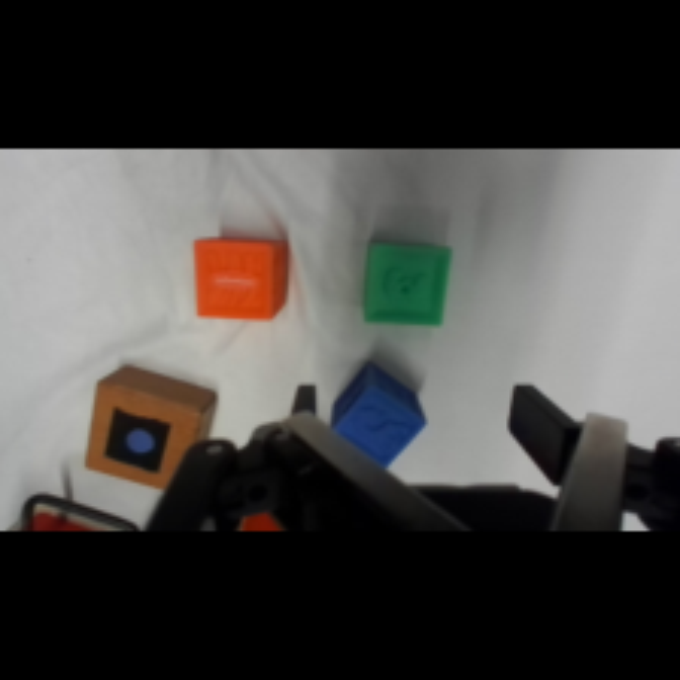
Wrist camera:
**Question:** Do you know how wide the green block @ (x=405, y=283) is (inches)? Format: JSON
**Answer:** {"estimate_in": 2.2}

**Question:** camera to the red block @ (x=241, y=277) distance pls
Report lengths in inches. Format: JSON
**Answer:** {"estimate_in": 10.1}

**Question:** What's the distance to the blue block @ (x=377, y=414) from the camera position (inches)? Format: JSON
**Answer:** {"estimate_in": 11.2}

